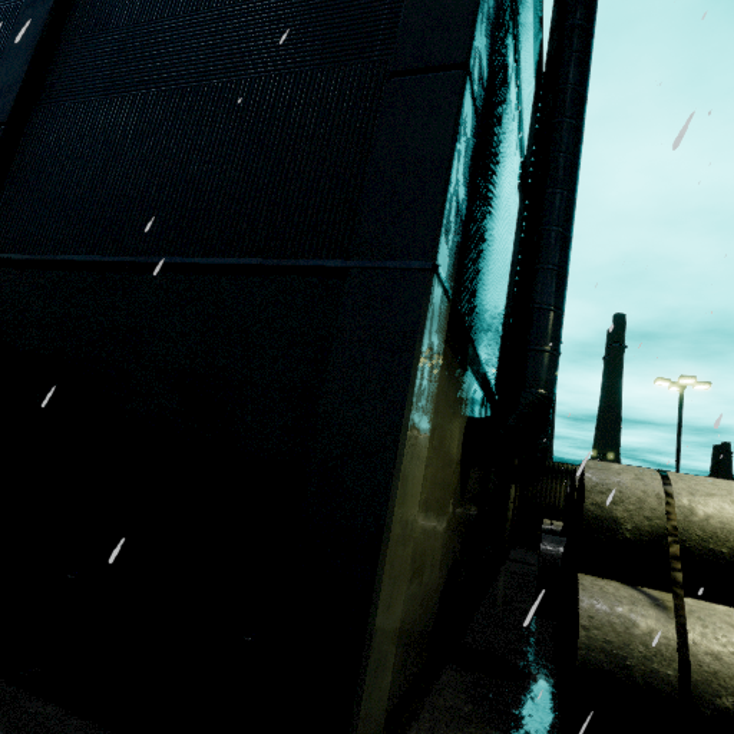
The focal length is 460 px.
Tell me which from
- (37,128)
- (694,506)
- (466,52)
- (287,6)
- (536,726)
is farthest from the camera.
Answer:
(37,128)

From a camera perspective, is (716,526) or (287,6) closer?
(716,526)

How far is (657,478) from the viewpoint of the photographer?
6.89 m

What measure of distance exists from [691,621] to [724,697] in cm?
80

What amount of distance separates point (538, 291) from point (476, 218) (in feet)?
6.79

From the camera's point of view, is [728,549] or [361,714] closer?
[361,714]

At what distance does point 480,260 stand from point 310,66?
4099 millimetres

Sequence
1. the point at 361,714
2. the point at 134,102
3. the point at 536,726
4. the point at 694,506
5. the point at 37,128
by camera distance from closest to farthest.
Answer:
1. the point at 361,714
2. the point at 536,726
3. the point at 694,506
4. the point at 134,102
5. the point at 37,128

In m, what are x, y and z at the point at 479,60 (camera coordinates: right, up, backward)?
(1.43, 3.82, -5.77)

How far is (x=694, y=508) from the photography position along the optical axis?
6.35m

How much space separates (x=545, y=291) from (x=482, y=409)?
123 inches

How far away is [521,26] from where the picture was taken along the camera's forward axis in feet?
33.5

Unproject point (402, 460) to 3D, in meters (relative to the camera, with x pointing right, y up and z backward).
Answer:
(0.35, -0.91, -4.37)

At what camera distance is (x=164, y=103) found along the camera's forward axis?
7356mm

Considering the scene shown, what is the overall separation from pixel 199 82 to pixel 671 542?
9582 millimetres

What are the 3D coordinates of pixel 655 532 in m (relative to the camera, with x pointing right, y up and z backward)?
(4.17, -2.39, -6.33)

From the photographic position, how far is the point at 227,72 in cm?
703

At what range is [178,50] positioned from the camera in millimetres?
7585

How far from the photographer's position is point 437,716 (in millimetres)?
5773

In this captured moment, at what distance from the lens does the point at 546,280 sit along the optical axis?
28.6ft

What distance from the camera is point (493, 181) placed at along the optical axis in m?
8.89

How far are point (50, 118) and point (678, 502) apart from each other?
11972 mm

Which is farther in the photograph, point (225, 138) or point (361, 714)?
point (225, 138)
